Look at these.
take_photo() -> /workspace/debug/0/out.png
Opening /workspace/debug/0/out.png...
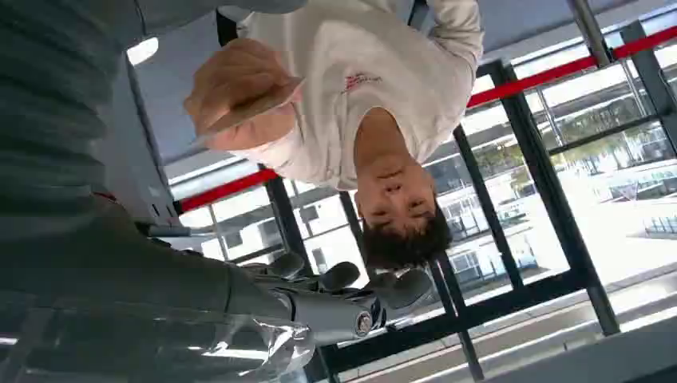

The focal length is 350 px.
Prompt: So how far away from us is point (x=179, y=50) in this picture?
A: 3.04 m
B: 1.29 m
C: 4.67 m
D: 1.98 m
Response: D: 1.98 m

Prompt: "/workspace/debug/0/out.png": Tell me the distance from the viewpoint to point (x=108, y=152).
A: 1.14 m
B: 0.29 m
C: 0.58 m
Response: A: 1.14 m

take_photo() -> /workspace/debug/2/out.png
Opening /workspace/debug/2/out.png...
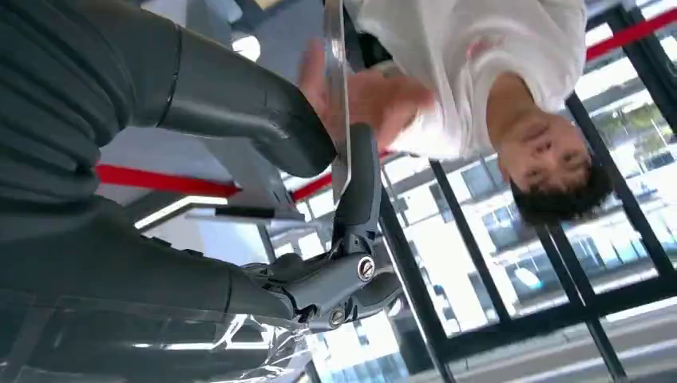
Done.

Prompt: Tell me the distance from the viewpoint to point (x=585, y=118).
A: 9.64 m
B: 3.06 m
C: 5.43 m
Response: B: 3.06 m

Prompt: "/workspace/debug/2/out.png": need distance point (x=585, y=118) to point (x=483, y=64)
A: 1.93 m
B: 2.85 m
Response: B: 2.85 m

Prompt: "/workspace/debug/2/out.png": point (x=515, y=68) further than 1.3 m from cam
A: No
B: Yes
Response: A: No

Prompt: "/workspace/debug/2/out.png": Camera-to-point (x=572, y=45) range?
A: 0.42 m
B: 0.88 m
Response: B: 0.88 m

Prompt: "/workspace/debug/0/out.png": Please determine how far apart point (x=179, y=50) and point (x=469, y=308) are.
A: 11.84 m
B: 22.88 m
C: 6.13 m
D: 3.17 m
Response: D: 3.17 m

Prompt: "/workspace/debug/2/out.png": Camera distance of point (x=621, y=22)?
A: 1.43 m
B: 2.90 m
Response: B: 2.90 m

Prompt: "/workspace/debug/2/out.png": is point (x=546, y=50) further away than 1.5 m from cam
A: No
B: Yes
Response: A: No

